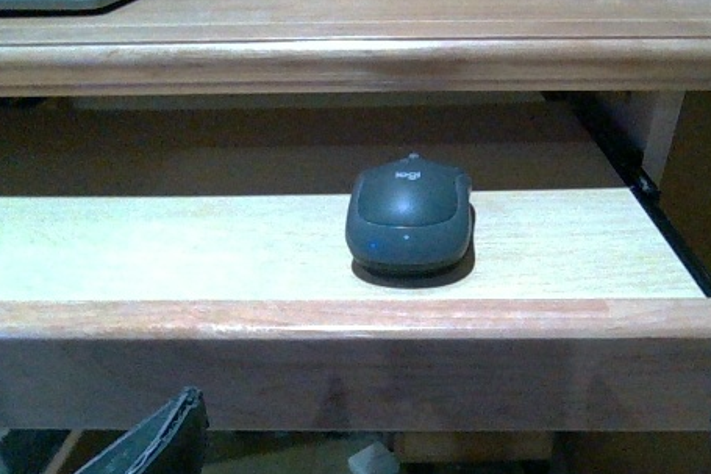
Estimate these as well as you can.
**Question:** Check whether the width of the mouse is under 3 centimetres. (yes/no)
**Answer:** no

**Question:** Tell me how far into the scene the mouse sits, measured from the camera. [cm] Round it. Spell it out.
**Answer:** twenty-six centimetres

